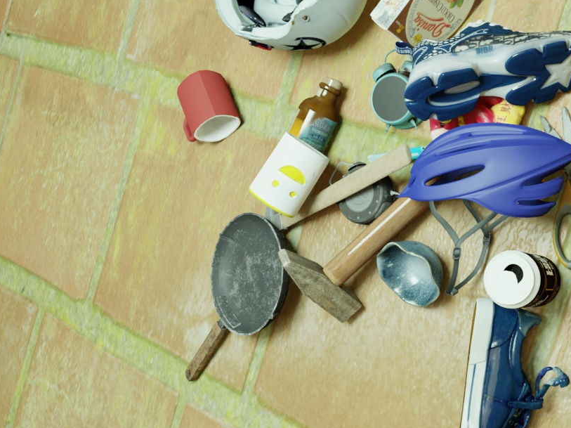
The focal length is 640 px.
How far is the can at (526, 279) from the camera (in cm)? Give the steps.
Edges: (483, 279), (560, 279)
True span ≈ 10.0 cm
Span in the image = 560 − 483 = 77 px
Distance from the camera = focal length × true span / span in the image = 640 × 10.0 / 77 = 83.1 cm
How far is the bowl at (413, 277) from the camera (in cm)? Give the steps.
Edges: (377, 271), (443, 271)
True span ≈ 9.5 cm
Span in the image = 443 − 377 = 66 px
Distance from the camera = focal length × true span / span in the image = 640 × 9.5 / 66 = 92.1 cm
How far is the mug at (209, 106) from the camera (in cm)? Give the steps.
Edges: (209, 70), (209, 142)
True span ≈ 13.0 cm
Span in the image = 142 − 70 = 72 px
Distance from the camera = focal length × true span / span in the image = 640 × 13.0 / 72 = 115.6 cm
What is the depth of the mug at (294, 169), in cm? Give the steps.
Edges: (308, 144), (268, 207)
True span ≈ 11.4 cm
Span in the image = √((308 − 268)² + (207 − 144)²) = 75 px
Distance from the camera = focal length × true span / span in the image = 640 × 11.4 / 75 = 97.3 cm
